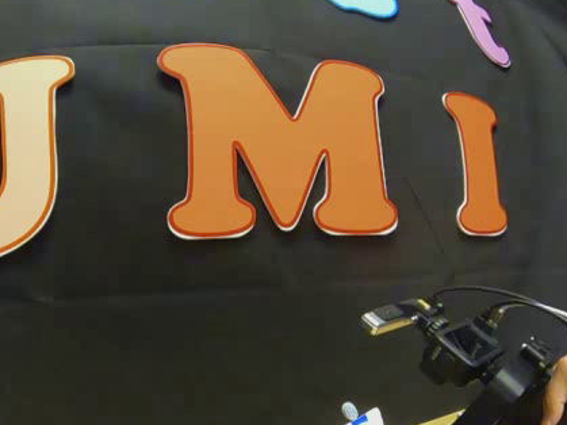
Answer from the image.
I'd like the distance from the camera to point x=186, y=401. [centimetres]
The camera is 55.5 centimetres from point x=186, y=401.
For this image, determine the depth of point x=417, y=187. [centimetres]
Around 76.6 centimetres.
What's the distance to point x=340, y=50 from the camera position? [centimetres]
71.9 centimetres or so.
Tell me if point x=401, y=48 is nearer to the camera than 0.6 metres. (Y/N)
N
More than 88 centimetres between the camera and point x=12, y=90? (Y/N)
N
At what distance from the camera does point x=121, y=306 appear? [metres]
Roughly 0.520 metres from the viewpoint.
